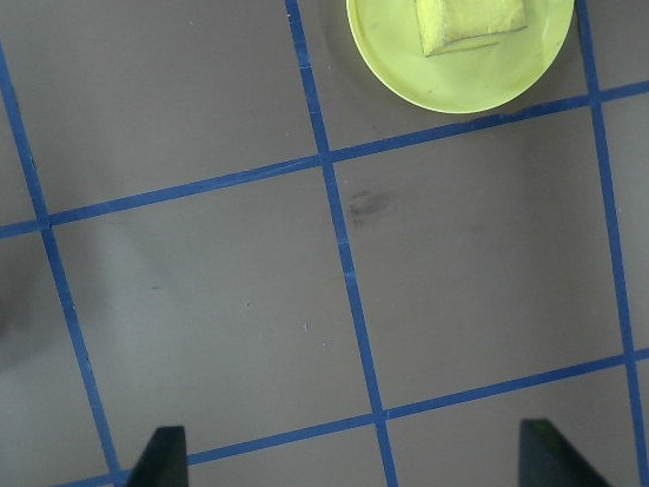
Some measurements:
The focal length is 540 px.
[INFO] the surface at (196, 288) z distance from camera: 47.0 cm
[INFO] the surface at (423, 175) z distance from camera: 46.9 cm
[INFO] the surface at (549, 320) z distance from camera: 50.0 cm
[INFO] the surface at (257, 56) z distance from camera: 44.3 cm
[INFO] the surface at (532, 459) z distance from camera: 13.8 cm
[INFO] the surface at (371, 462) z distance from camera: 51.0 cm
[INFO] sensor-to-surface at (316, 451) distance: 50.4 cm
